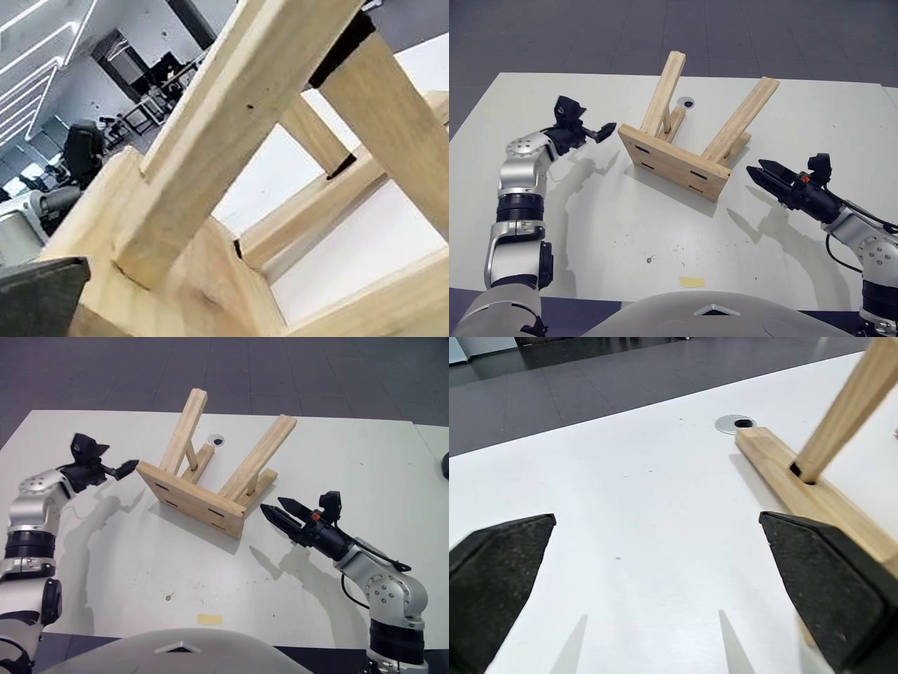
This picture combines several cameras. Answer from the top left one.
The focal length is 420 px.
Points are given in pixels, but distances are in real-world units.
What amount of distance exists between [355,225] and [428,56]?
0.265 m

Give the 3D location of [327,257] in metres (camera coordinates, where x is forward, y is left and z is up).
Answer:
(0.274, -0.069, -0.060)

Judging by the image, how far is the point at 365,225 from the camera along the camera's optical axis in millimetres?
273

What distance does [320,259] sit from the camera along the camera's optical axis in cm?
27.8

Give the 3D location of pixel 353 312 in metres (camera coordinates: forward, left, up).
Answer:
(0.166, -0.054, -0.061)

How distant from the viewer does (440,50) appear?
1.463ft

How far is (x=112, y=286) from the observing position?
0.132 m

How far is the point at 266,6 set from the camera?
5.31 inches

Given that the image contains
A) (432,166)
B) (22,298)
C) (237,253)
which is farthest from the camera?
(237,253)

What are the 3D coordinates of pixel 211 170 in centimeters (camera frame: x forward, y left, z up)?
(14.5, 0.4, -0.1)

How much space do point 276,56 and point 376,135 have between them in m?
0.043

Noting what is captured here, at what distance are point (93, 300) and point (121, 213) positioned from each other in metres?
0.070

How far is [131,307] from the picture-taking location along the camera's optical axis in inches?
5.01

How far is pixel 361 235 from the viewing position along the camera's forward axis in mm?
268

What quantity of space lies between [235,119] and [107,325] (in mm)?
72

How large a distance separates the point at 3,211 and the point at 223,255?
0.783 feet

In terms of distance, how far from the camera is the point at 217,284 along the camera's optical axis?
0.203 m

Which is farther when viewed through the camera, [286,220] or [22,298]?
[286,220]

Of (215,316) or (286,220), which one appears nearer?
(215,316)

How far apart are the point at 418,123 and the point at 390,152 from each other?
0.51 inches

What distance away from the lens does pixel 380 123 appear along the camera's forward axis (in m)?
0.140

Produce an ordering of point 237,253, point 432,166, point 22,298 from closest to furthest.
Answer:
point 22,298
point 432,166
point 237,253
